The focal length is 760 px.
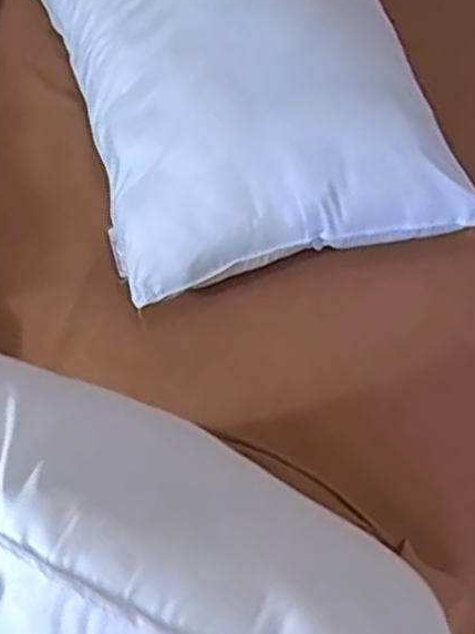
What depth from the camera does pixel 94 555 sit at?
33.2 centimetres

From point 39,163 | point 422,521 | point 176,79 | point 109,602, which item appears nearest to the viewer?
point 109,602

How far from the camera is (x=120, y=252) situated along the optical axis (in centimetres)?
94.1

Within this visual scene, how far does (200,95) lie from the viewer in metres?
0.914

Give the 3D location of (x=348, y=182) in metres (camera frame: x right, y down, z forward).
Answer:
(0.129, -0.156, 0.926)

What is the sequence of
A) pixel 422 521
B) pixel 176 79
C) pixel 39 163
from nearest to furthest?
pixel 422 521, pixel 176 79, pixel 39 163

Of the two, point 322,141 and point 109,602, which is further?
point 322,141

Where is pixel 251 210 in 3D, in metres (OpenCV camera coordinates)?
(0.016, -0.121, 0.899)

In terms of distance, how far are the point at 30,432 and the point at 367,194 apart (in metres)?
0.643

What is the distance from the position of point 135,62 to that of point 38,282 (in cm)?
29.4

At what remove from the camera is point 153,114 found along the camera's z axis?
944 millimetres

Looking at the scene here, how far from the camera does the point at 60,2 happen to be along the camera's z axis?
105.6 centimetres

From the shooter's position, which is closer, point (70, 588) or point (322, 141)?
point (70, 588)

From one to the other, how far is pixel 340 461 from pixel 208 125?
0.417 m

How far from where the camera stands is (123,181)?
951 millimetres

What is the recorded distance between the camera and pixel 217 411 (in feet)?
2.950

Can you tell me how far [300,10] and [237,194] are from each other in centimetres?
21.3

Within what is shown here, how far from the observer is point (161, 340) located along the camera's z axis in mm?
936

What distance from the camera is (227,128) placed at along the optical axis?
2.945 feet

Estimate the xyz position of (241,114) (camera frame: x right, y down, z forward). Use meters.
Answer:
(0.004, -0.226, 0.893)

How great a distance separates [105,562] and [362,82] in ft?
2.419

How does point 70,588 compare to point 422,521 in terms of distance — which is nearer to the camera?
point 70,588

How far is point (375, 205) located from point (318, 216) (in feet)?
0.238
